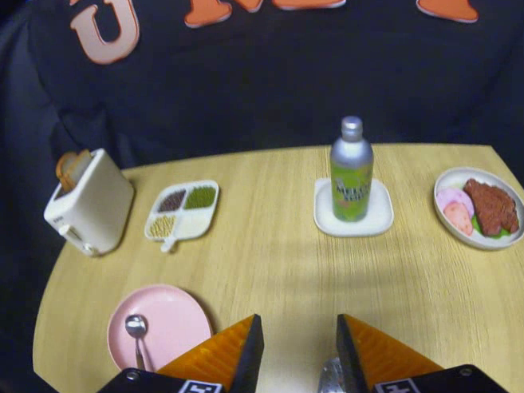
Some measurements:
If this picture were rotated 180 degrees, would the white toaster end up to the right or left of the green bottle at (352, 156)?
=> Right
If the arm reached for the image centre instead of the pink plate at (167, 306), which way would it need to shift to reach the pink plate at (167, 306), left or right?
=> Left
To tow the white toaster over to the green bottle at (352, 156), which way should the robot drag it, right or left?
=> Right
